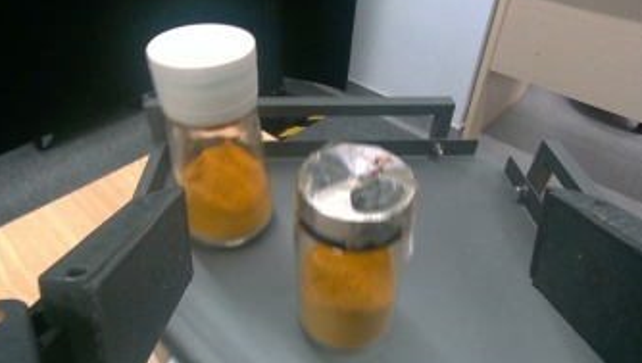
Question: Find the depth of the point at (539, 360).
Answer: about 23.3 centimeters

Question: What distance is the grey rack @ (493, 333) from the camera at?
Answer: about 24.6 centimeters

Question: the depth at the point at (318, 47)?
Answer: about 185.8 centimeters

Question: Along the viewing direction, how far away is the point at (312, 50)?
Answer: about 186.6 centimeters

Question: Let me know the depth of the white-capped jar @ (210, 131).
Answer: about 22.8 centimeters

